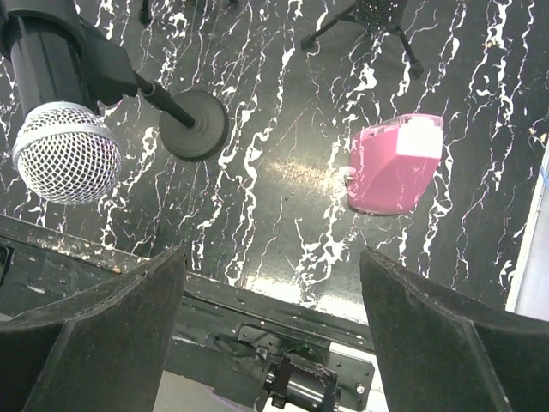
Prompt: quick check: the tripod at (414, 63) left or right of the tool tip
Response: Looks like right.

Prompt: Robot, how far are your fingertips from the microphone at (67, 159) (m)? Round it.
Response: 0.11 metres in a straight line.

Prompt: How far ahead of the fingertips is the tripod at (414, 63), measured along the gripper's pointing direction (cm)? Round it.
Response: It's 38 centimetres.

